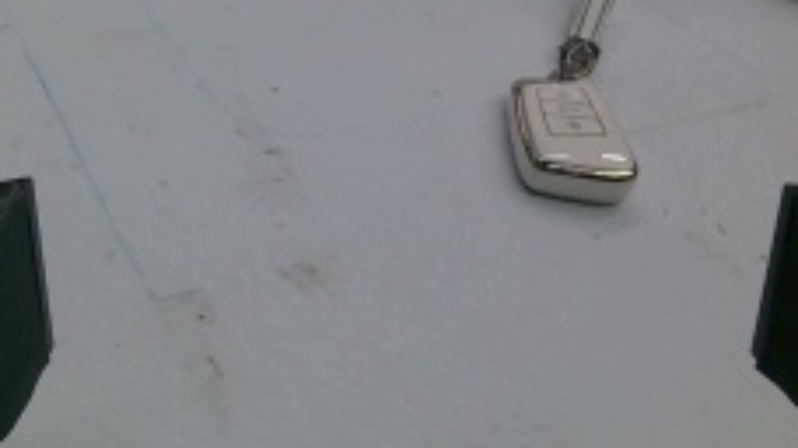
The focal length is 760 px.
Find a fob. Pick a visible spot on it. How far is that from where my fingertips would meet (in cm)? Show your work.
Where the fingertips would meet: pixel (390, 222), depth ≈ 11.4 cm
Fob: pixel (575, 162), depth ≈ 26.3 cm
Ahead = object depth − fingertip depth = 26.3 − 11.4 = 14.9 cm
Right of the fingertips ≈ 7.7 cm
Down from the fingertips ≈ -1.1 cm
Distance = √(ahead² + right² + down²) = √(14.9² + 7.7² + (-1.1)²) = 16.8 cm
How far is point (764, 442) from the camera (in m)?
0.201
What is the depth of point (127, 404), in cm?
17.4
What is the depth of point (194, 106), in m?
0.270
